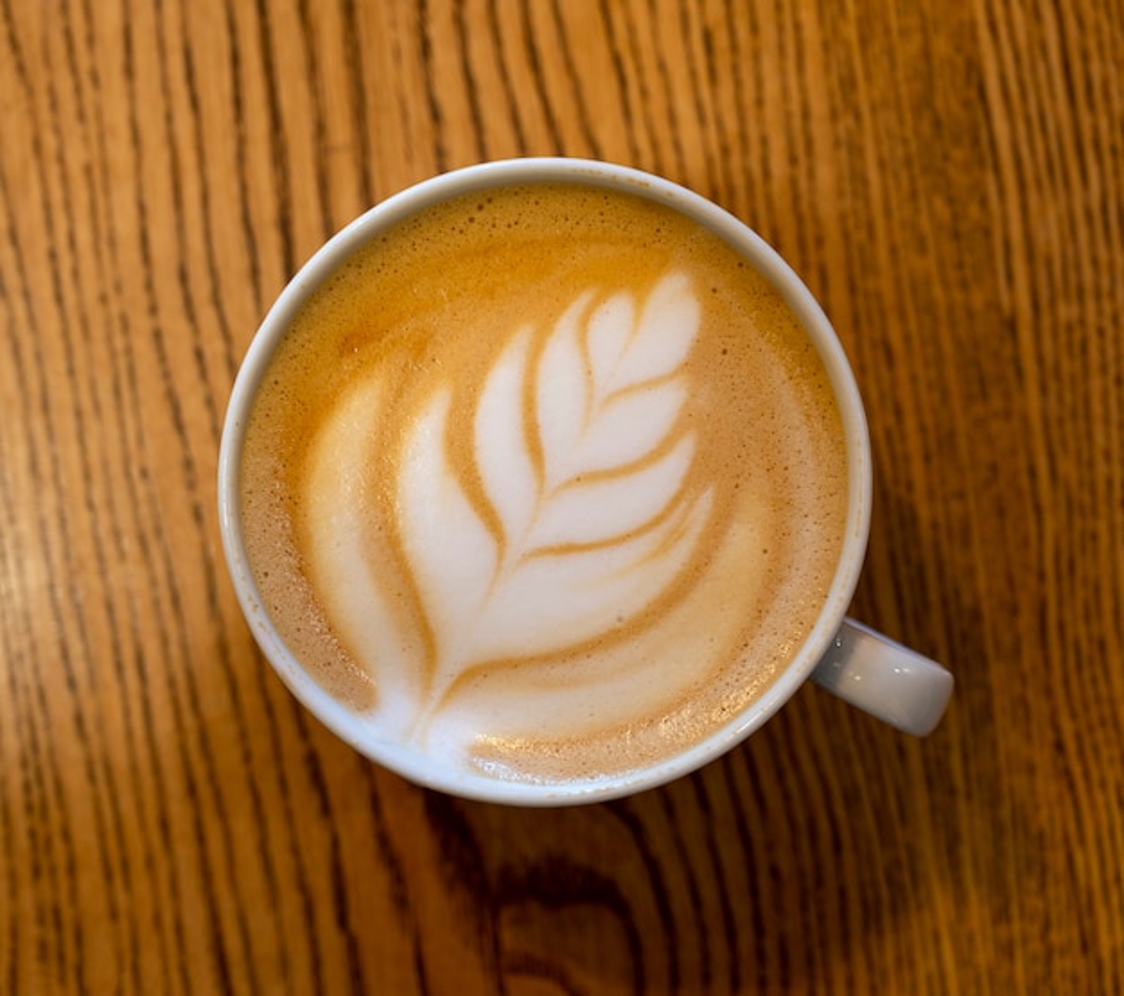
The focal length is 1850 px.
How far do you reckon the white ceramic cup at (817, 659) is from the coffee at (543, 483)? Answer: Roughly 1.9 in.
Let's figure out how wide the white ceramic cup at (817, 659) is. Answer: 3.7 in or so.
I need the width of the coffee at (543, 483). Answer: Around 3.5 in, I'd say.
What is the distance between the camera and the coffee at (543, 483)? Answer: About 11.0 in.
